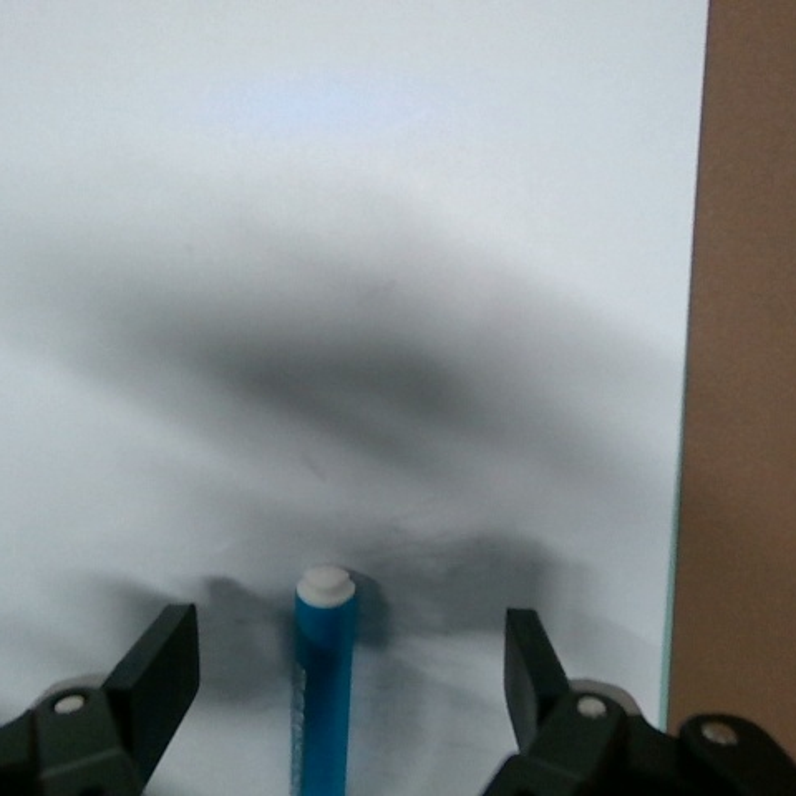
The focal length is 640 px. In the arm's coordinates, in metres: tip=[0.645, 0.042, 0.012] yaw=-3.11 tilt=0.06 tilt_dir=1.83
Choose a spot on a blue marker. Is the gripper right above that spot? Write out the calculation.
Blue marker: at (324, 690)
Going straight down, the gripper lands at: (357, 622)
Error right in the picture ≈ -0.009 m
Error up in the picture ≈ -0.019 m
Picture right, in the arm's axes = (cos(yaw), sin(yaw)) = (cos(-3.11), sin(-3.11)) = (-1.000, -0.032)
Picture up, in the arm's axes = (-sin(yaw), cos(yaw)) = (0.032, -1.000)
Move = error right × picture right + error up × picture up = -0.009 × (-1.000, -0.032) + (-0.019) × (0.032, -1.000) = (0.008, 0.019) m
Target = tip + move = (0.645, 0.042) + (0.008, 0.019) = (0.653, 0.061) m
Distance to move = √(0.008² + 0.019²) = 0.021 m
Lined up (within 0.02 m)? 0.021 ≥ 0.02, so no
